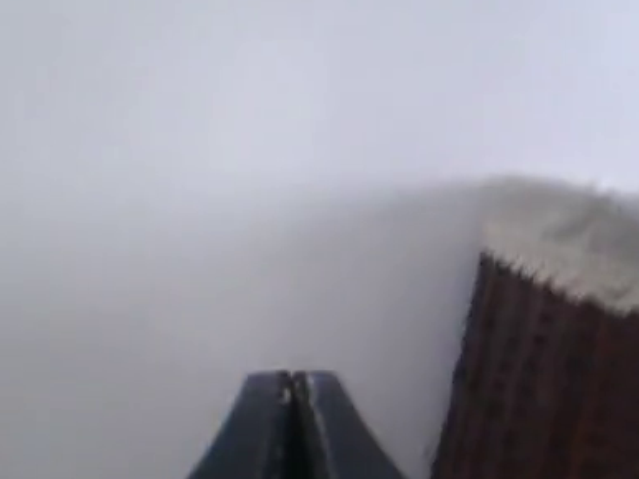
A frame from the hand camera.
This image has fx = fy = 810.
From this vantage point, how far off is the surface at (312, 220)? It's about 619 millimeters away.
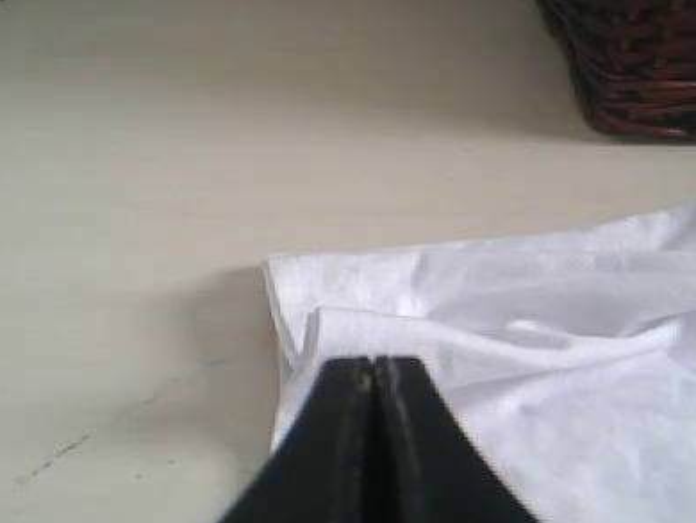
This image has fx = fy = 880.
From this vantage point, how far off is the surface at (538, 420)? It's about 340 millimeters away.
